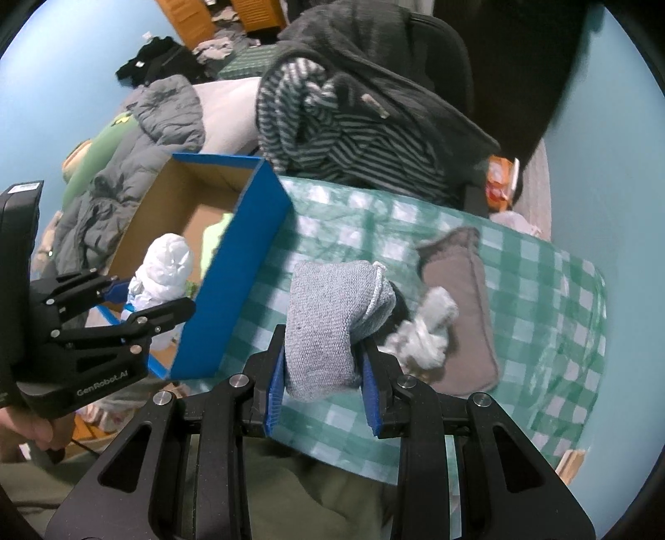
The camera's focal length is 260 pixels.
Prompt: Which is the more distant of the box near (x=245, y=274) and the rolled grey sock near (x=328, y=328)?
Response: box

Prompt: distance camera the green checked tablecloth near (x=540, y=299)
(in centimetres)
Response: 26.8

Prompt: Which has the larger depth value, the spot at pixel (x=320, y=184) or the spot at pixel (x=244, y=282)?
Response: spot at pixel (x=320, y=184)

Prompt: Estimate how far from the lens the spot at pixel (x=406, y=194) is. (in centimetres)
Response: 55.6

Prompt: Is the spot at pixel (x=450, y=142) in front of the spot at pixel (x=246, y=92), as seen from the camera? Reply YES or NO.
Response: YES

